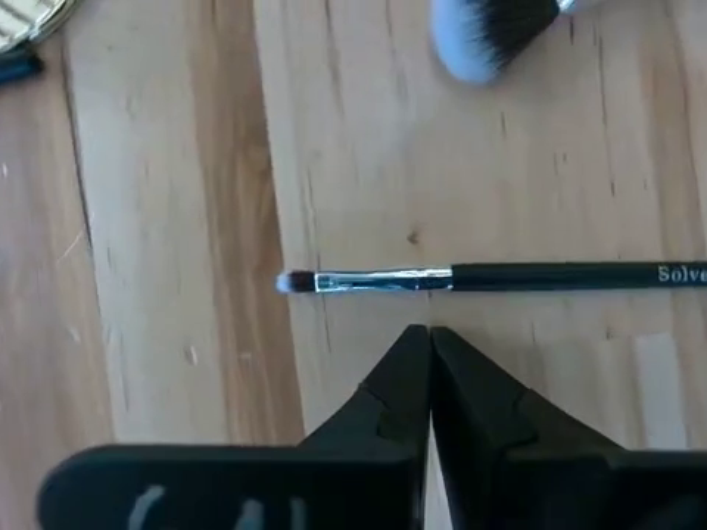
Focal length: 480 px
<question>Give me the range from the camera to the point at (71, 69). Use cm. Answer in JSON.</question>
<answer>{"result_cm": 10.8}</answer>
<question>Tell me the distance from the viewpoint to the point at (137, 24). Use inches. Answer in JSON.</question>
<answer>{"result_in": 4.2}</answer>
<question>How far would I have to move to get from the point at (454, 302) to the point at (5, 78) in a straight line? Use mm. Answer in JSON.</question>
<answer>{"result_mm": 107}</answer>
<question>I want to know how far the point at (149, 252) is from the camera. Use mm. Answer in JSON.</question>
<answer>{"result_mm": 107}</answer>
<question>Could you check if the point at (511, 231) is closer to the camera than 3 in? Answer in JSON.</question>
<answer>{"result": false}</answer>
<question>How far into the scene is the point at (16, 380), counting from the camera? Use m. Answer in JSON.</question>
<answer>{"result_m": 0.109}</answer>
